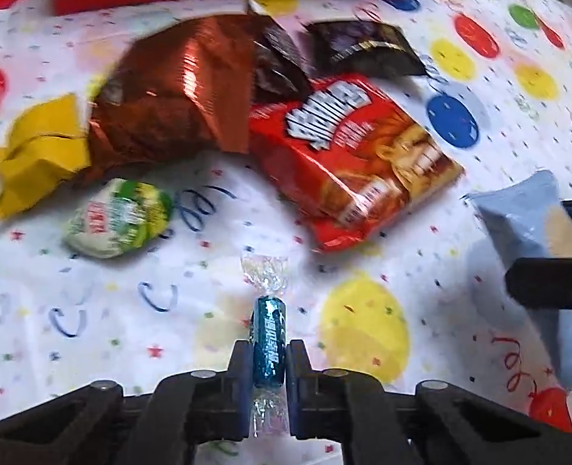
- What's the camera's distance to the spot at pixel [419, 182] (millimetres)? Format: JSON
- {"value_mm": 206}
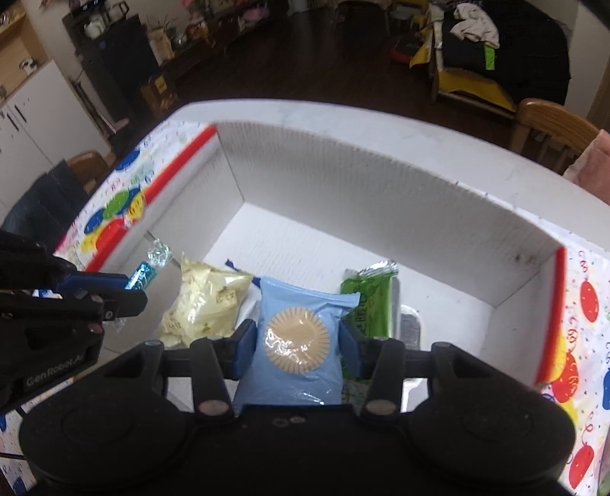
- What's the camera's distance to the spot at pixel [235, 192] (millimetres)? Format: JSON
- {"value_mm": 281}
